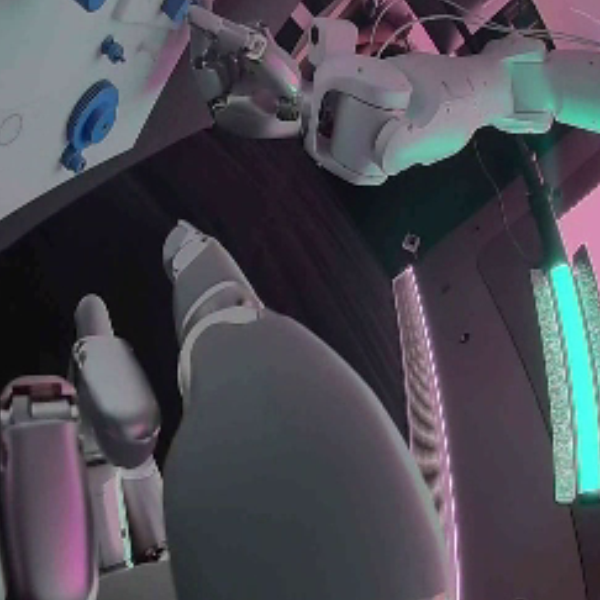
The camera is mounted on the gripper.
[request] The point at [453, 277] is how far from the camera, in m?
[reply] 2.57m
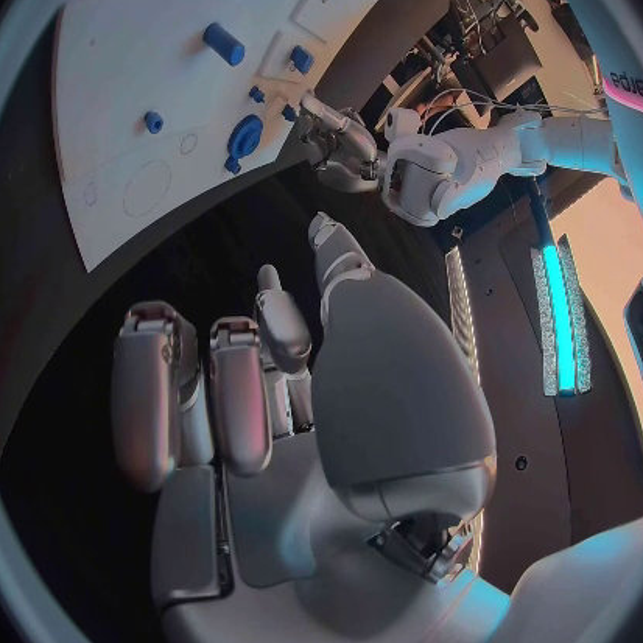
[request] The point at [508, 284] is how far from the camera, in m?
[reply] 1.47m
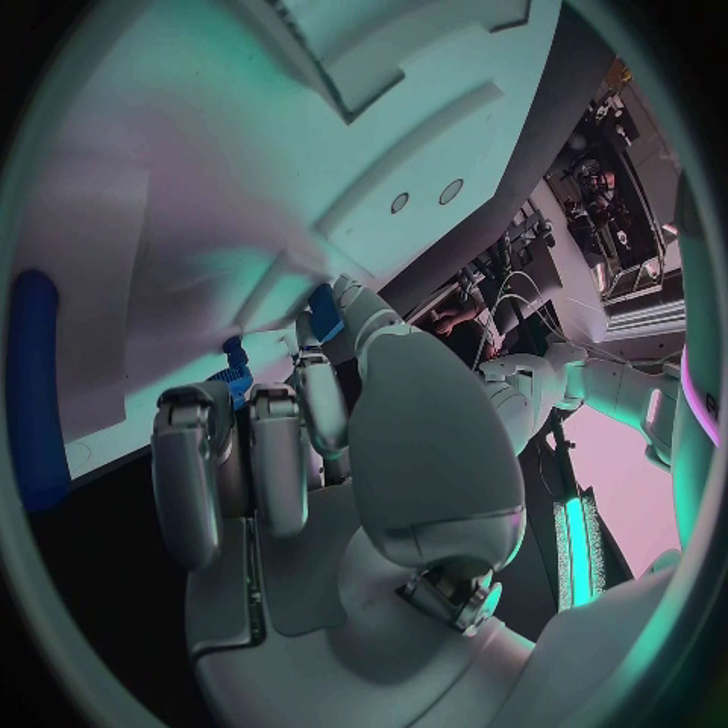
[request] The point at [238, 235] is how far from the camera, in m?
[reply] 0.07m
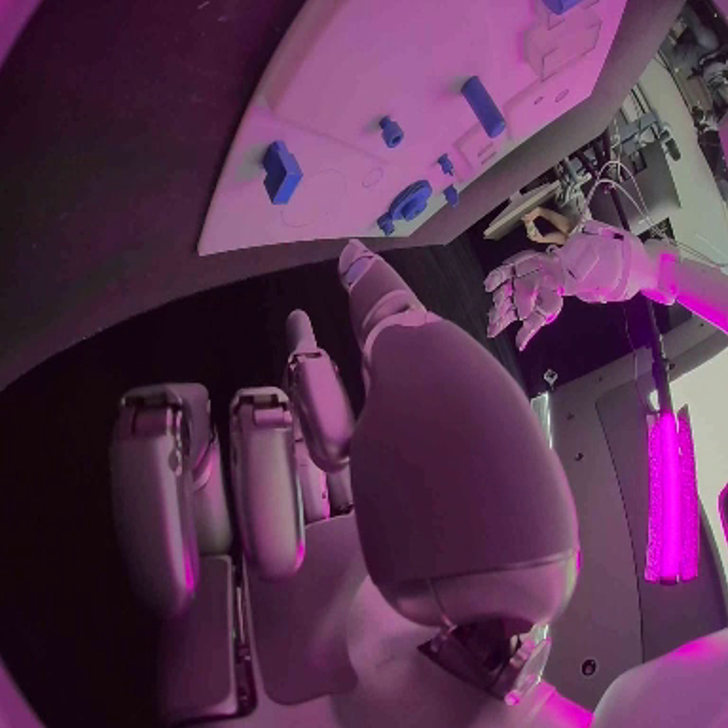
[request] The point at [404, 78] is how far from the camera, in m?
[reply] 0.11m
